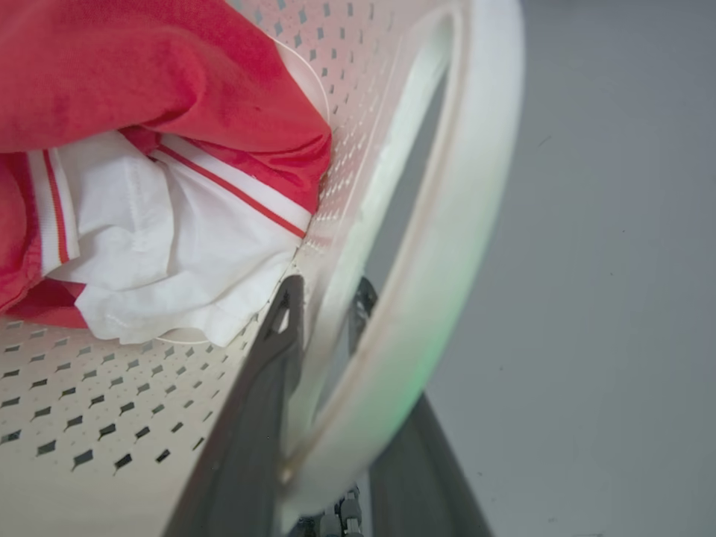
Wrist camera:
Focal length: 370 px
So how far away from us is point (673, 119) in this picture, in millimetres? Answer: ~493 mm
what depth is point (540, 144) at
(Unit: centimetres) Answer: ~46.8 cm
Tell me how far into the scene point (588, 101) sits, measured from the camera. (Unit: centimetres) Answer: ~47.8 cm
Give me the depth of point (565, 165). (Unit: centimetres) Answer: ~47.4 cm
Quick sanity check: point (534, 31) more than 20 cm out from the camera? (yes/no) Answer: yes
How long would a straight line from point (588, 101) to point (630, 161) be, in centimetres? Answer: ~9.2 cm
